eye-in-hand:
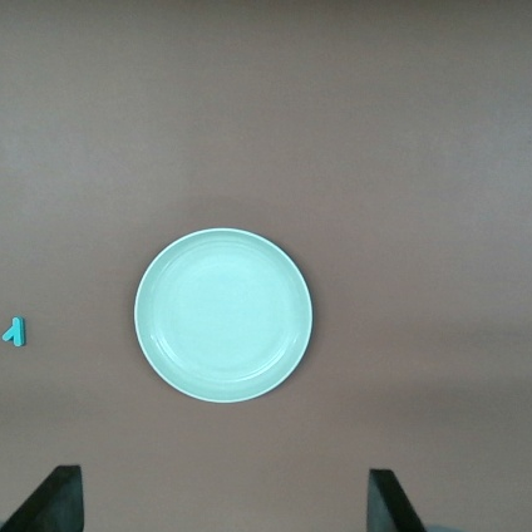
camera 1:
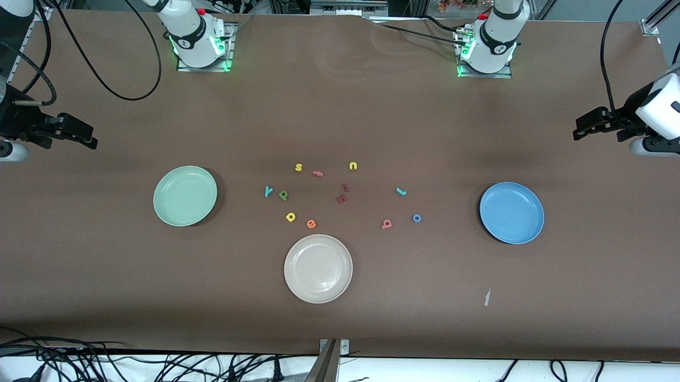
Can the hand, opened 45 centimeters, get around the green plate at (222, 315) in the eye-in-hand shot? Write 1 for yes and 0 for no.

1

